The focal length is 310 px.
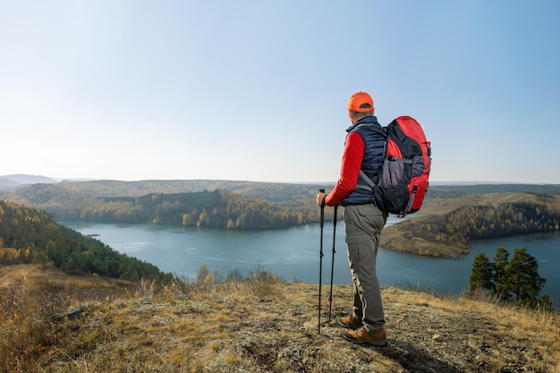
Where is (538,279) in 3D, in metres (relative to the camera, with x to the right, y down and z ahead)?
(21.76, 7.82, 25.70)

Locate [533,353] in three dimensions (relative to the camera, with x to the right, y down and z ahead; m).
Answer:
(3.20, 2.11, 3.86)

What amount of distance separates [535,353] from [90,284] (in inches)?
1827

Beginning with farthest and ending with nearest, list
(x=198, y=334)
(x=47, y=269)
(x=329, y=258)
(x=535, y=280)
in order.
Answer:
(x=329, y=258) > (x=47, y=269) > (x=535, y=280) > (x=198, y=334)

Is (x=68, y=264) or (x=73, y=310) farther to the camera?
(x=68, y=264)

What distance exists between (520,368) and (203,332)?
382 centimetres

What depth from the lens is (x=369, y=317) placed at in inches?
142

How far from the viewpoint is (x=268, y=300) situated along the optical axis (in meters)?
5.81

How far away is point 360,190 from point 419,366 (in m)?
2.01

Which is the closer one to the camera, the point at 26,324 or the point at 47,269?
the point at 26,324

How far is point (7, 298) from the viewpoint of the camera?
16.5ft

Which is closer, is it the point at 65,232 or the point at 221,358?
the point at 221,358

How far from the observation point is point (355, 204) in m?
3.57

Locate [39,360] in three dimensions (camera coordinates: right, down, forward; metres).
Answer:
(-2.64, 1.92, 3.37)

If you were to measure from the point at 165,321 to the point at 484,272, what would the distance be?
104 ft

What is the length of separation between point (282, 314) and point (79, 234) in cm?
9162

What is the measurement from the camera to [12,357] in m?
3.36

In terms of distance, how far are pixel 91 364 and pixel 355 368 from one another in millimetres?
2730

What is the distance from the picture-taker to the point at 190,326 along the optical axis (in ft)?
14.1

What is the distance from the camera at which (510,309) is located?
6156mm

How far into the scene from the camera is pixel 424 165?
338 centimetres

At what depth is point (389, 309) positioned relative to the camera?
5.55m

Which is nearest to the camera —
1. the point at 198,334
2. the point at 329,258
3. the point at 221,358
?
the point at 221,358
